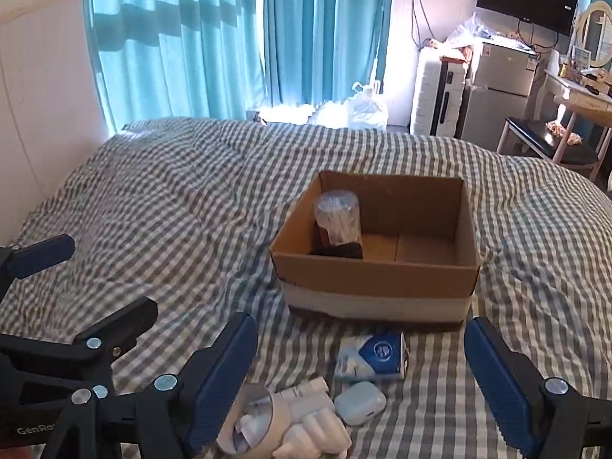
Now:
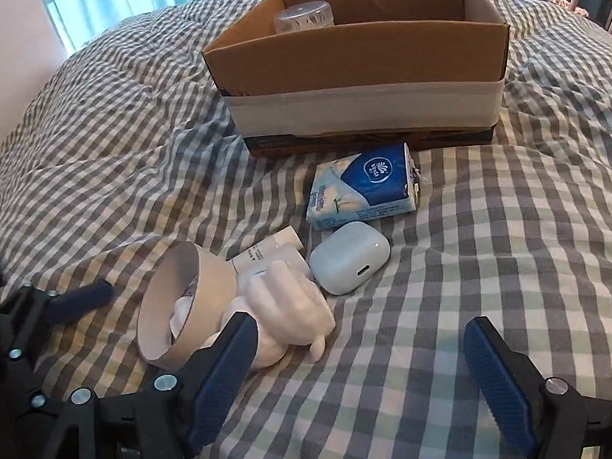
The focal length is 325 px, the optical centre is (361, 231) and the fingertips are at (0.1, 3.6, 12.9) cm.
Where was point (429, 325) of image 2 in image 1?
[405, 448]
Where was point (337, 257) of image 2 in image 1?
[354, 404]
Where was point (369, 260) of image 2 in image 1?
[373, 408]
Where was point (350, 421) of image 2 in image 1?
out of view
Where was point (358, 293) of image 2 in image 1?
[365, 427]
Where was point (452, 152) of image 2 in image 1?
[432, 338]
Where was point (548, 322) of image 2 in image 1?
[466, 452]
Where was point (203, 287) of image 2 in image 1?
[275, 418]
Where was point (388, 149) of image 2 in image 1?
[390, 335]
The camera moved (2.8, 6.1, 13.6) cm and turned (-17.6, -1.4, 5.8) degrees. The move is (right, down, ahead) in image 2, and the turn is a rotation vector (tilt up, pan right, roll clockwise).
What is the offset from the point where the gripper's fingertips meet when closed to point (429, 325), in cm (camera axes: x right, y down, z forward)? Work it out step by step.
Match in image 1: (405, 448)
Lens distortion: too large to triangulate
Estimated depth ≈ 13.5 cm
Right of the camera ≈ 2.9 cm
Down from the camera ≈ 4.1 cm
Offset = (right, down, depth) - fingertips = (2.9, 4.1, 13.5) - (0.1, 3.6, 12.9) = (2.8, 0.5, 0.6) cm
Between the fingers? maybe
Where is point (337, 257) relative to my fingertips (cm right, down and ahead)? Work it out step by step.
Match in image 1: (354, 404)
Lens distortion: significant, but it mostly cancels in the depth
With the camera's turn undone = (354, 404) rotated by (17.6, 1.4, -5.8) degrees = (373, 290)
Parallax in x = 373 - 337 = 36 px
Pixels from centre = 373 - 361 = 12 px
Depth = (focal length × move right - pixels from centre × move ahead) / parallax = (325 × 2.8 - 12 × 13.6) / 36 = (910 - 163.2) / 36 = 746.8 / 36 = 20.7 cm
Right of the camera = (x - centre x) × depth / focal length = (337 - 361) × 20.7 / 325 = -1.5 cm
Down from the camera = (y - centre y) × depth / focal length = (257 - 231) × 20.7 / 325 = 1.7 cm
Offset = (right, down, depth) - fingertips = (-1.5, 1.7, 20.7) - (0.1, 3.6, 12.9) = (-1.6, -1.9, 7.8) cm
Between the fingers? no
